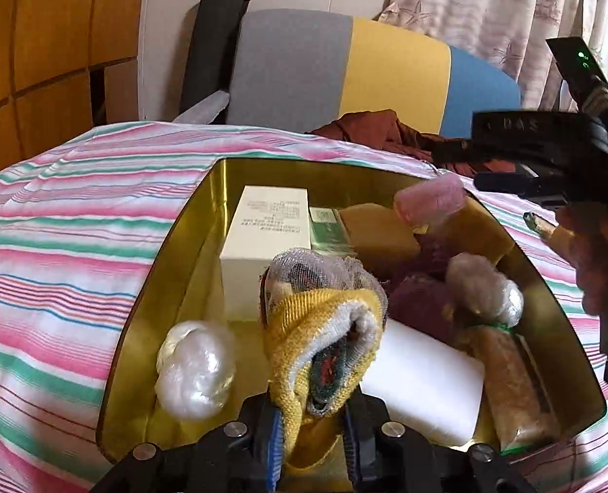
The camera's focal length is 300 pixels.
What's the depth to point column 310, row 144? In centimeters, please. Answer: 45.3
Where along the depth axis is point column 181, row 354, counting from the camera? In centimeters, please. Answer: 11.4
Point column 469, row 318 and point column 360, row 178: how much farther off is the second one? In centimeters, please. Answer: 11.2
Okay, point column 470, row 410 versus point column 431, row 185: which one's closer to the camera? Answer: point column 470, row 410
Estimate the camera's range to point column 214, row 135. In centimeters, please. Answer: 46.1
